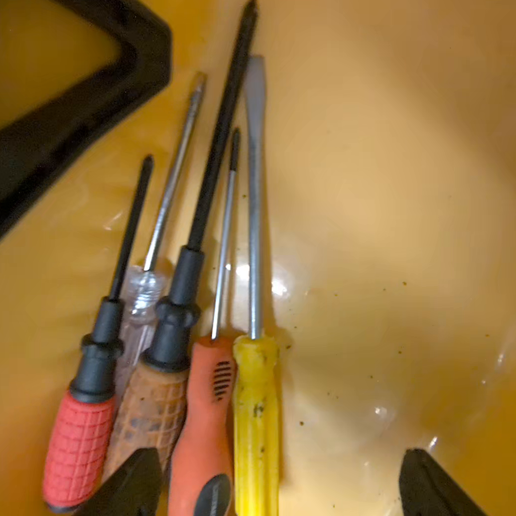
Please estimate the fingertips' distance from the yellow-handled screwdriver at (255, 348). I estimate 3.7 cm.
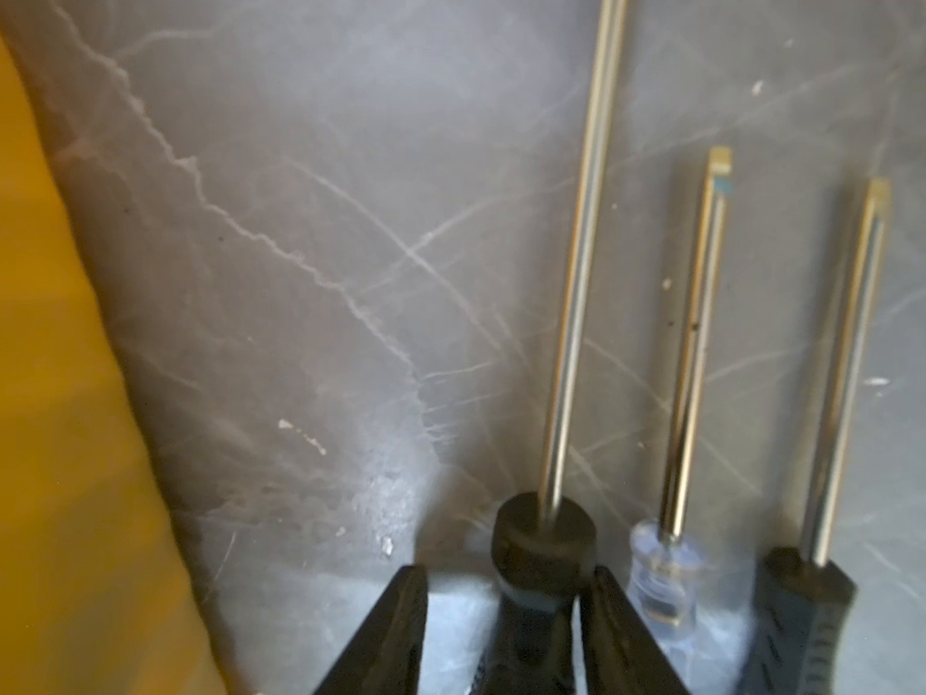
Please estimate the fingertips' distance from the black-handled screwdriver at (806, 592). I estimate 6.4 cm.
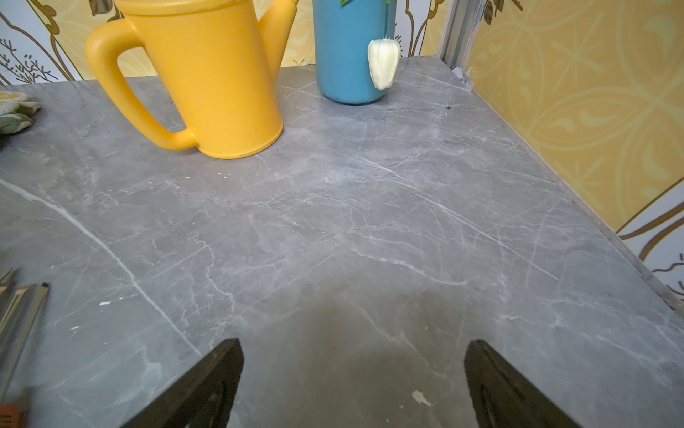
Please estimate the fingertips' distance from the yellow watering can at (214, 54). I estimate 21.4 cm.
